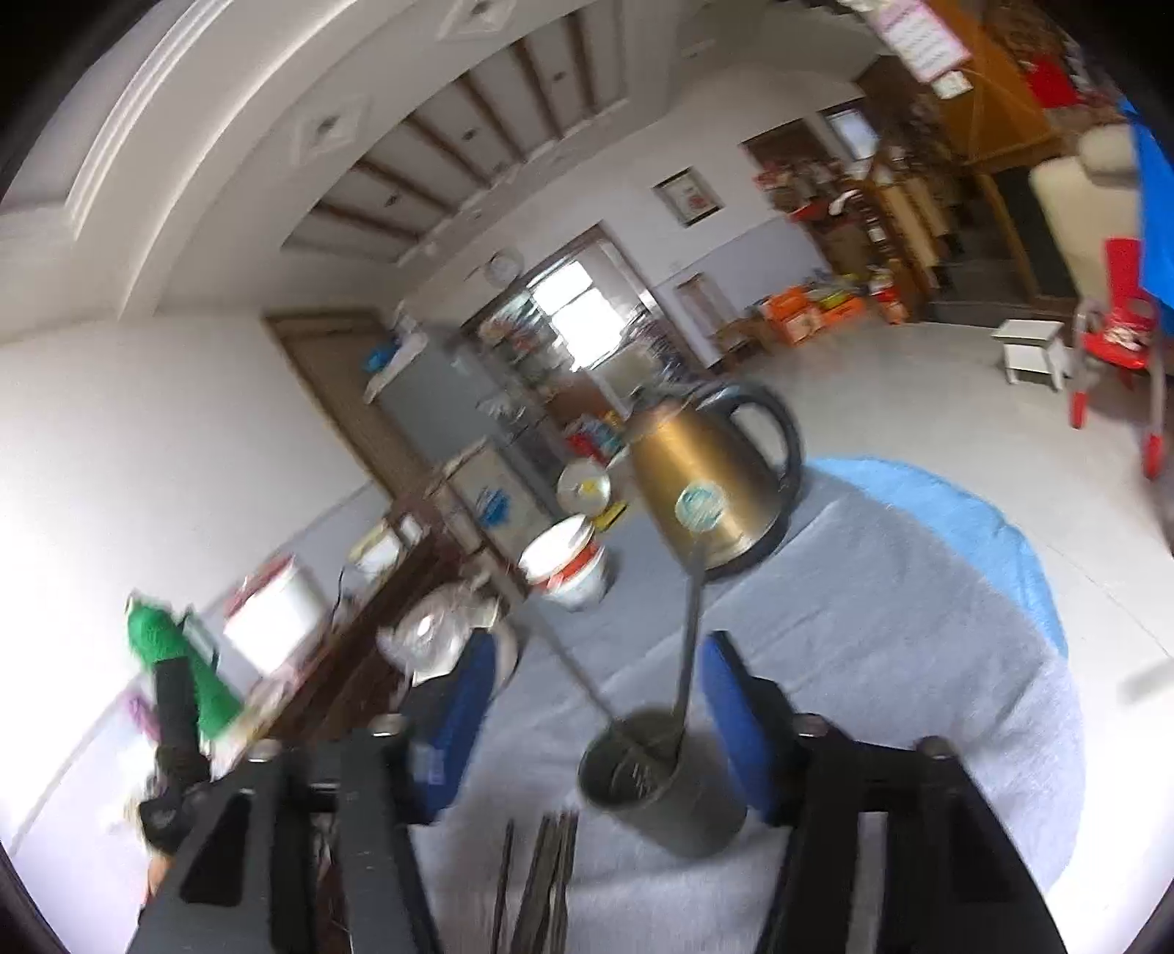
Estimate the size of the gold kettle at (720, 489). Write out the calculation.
True span ≈ 21.8 cm
Edge pixels: (706, 384), (732, 574)
Span in pixels = sqrt((732 - 706)^2 + (574 - 384)^2) = 192 px
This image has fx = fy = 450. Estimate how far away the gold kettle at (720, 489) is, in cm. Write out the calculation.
Distance from the camera = focal length * true span / span in pixels = 450 * 21.8 / 192 = 51.1 cm
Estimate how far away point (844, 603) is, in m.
0.36
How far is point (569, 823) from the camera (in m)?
0.33
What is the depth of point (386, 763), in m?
0.07
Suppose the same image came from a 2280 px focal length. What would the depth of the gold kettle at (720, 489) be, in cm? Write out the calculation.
Distance from the camera = focal length * true span / span in pixels = 2280 * 21.8 / 192 = 258.9 cm
